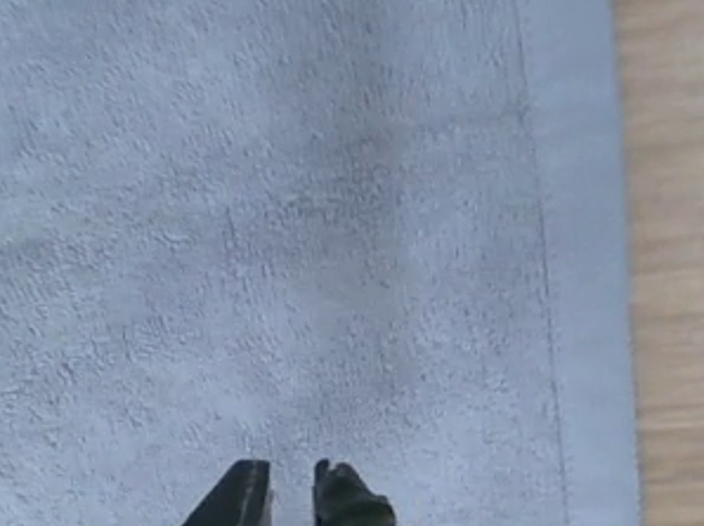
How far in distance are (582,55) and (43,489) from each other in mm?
158

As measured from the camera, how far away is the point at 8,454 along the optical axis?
0.725 feet

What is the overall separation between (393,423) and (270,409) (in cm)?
2.8

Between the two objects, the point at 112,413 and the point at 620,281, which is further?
the point at 112,413

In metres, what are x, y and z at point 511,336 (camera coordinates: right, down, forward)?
(0.033, 0.016, 0.194)

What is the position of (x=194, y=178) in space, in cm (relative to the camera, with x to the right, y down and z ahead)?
(-3.3, -1.7, 19.5)

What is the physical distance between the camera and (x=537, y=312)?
0.631 feet

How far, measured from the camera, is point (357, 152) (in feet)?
0.619

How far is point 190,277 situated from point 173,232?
0.010 meters

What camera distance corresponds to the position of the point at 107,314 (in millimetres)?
207

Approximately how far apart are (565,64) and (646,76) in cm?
1.5

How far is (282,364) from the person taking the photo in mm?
204

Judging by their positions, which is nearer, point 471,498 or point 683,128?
point 683,128

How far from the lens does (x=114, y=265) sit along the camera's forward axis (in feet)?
0.666

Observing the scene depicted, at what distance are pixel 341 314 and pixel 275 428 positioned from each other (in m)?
0.032

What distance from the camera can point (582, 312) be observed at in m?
0.191

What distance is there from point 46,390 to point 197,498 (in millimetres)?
44

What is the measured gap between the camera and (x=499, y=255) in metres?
0.190

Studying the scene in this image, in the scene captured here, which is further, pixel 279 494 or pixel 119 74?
pixel 279 494

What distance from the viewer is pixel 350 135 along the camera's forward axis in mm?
188

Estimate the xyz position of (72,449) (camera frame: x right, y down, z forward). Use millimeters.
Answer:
(-68, 45, 218)
